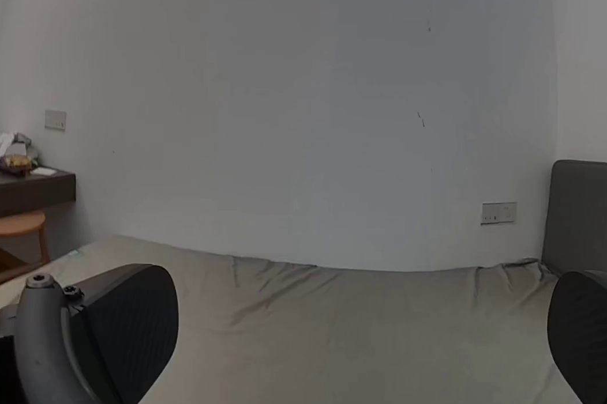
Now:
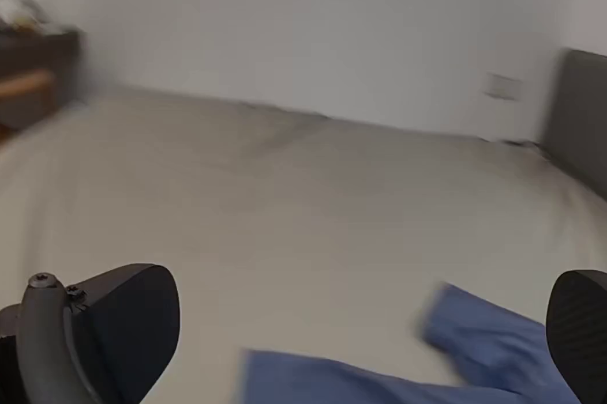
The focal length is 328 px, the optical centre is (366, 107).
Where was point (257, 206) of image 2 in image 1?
[246, 372]
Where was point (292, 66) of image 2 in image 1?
[279, 219]
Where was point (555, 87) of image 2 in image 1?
[550, 201]
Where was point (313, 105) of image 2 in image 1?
[304, 256]
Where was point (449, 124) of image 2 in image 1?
[446, 259]
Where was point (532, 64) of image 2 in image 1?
[522, 184]
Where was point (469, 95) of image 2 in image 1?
[463, 228]
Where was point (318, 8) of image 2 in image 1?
[300, 161]
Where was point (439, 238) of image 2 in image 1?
[434, 393]
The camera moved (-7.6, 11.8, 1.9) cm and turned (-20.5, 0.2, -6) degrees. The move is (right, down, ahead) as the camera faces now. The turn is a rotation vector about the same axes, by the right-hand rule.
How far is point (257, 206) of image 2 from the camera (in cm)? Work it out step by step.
Same point in image 1: (246, 372)
Lens distortion: too large to triangulate
Depth ≈ 72.1 cm
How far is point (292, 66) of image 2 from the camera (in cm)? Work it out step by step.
Same point in image 1: (279, 219)
Lens distortion: too large to triangulate
Depth ≈ 131.0 cm
